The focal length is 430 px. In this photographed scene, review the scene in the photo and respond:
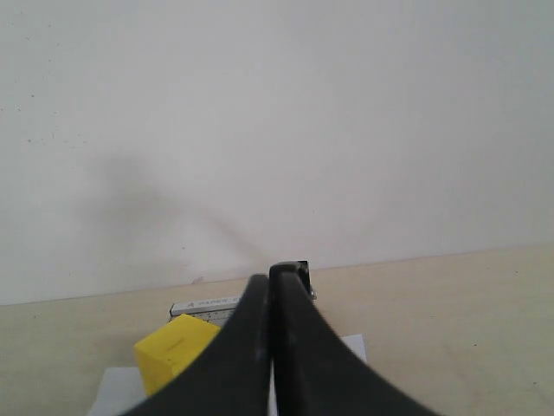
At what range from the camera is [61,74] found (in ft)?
2.047

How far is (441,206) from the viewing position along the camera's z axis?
644 mm

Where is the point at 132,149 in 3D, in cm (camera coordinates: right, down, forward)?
(-21.8, -6.1, 65.2)

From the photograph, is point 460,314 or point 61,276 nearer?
point 460,314

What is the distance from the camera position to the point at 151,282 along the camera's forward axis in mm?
723

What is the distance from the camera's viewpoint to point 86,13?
0.595 metres

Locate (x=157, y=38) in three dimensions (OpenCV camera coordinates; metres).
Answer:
(-0.164, -0.210, 0.597)

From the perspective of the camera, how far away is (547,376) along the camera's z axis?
408mm

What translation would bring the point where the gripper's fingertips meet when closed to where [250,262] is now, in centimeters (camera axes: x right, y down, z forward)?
(-4.1, 8.6, 57.7)

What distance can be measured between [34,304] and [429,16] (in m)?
0.772

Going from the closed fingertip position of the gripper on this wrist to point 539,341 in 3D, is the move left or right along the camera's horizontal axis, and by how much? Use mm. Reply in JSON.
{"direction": "right", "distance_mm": 280}

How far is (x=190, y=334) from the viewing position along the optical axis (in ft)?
1.313

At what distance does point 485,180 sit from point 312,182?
0.251 meters

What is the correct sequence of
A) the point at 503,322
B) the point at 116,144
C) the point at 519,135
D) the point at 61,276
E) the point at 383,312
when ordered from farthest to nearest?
1. the point at 61,276
2. the point at 116,144
3. the point at 519,135
4. the point at 383,312
5. the point at 503,322

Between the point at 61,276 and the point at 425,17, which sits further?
the point at 61,276

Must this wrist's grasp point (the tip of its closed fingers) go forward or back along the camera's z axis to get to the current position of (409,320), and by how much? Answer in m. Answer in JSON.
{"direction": "forward", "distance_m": 0.406}

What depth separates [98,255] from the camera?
714 millimetres

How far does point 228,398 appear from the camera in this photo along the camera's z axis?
63 millimetres

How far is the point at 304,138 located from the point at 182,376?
0.569m

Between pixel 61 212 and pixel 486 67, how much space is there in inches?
26.43

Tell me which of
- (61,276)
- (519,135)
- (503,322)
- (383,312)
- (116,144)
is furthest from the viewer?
(61,276)

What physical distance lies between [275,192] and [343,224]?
0.117 m

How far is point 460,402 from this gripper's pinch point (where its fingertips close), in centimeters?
36.3

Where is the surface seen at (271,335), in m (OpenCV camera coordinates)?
(-0.001, 0.032, 0.094)

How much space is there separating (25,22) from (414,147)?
1.898 feet

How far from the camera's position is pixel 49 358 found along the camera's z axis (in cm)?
57.6

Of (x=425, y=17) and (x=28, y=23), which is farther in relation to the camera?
(x=28, y=23)
